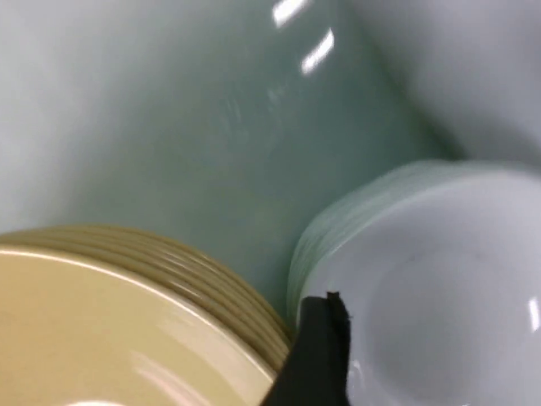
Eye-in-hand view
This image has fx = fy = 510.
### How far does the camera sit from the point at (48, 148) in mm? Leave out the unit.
297

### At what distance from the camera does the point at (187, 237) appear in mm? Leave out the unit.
297

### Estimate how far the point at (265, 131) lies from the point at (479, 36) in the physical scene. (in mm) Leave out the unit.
132

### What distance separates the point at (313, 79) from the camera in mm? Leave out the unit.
288

